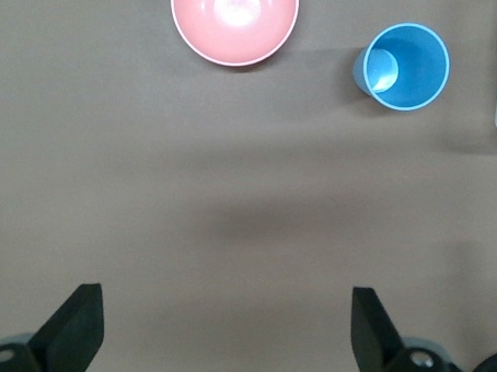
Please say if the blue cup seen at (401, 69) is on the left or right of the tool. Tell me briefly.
The answer is right.
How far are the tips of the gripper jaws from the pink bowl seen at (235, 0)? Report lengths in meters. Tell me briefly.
That's about 0.391m.
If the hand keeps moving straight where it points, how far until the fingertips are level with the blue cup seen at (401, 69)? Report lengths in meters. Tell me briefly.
Still 0.346m.
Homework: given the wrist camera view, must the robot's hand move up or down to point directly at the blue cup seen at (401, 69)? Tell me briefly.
Camera frame says up.
